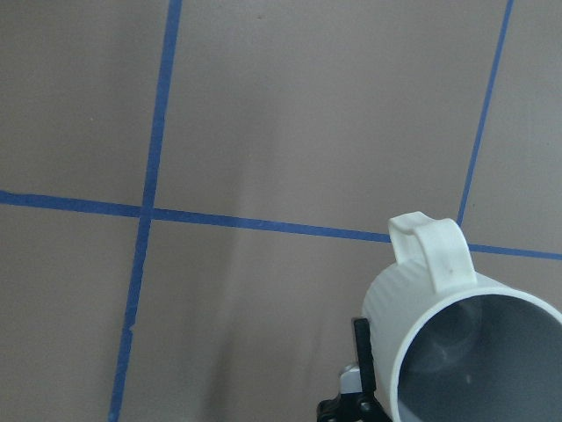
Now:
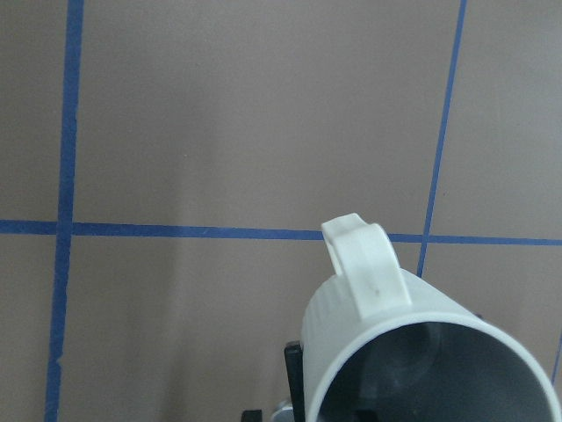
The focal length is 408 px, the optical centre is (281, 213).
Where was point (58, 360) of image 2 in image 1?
[131, 328]
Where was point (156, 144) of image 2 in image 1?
[227, 144]
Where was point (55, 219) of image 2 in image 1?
[140, 204]
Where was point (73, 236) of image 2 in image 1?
[152, 220]
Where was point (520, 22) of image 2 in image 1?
[555, 49]
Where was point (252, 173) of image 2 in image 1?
[305, 175]
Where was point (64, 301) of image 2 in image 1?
[140, 275]
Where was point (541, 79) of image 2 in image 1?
out of view
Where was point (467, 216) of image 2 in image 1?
[493, 228]
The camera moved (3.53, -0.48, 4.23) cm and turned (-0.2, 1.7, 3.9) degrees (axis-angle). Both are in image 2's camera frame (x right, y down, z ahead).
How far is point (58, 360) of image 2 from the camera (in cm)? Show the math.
In image 1: (131, 328)
Lens distortion: small
With the camera's turn undone = (131, 328) rotated by (0.2, -1.7, -3.9) degrees = (126, 338)
Parallax in x = 126 - 58 = 68 px
Pixels from centre = 126 - 281 = -155 px
Depth = (focal length * move right - pixels from centre * move ahead) / parallax = (408 * 3.53 - (-155) * 4.23) / 68 = (1440.24 - (-655.65)) / 68 = 2095.89 / 68 = 30.8 cm
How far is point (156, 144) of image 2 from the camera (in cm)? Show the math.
In image 1: (227, 144)
Lens distortion: small
With the camera's turn undone = (227, 144) rotated by (0.2, -1.7, -3.9) degrees = (210, 146)
Parallax in x = 210 - 156 = 54 px
Pixels from centre = 210 - 281 = -71 px
Depth = (focal length * move right - pixels from centre * move ahead) / parallax = (408 * 3.53 - (-71) * 4.23) / 54 = (1440.24 - (-300.33)) / 54 = 1740.57 / 54 = 32.2 cm
